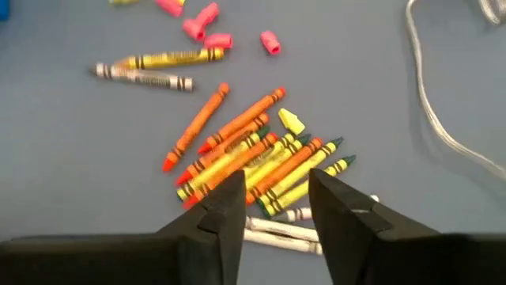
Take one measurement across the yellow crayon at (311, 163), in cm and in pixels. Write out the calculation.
Actual span ≈ 9.2 cm
Edges: (259, 204), (343, 139)
Span in pixels = √((343 - 259)² + (204 - 139)²) = 106 px
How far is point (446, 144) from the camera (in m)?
0.239
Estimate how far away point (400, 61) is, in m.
0.257
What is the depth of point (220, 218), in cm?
6.7
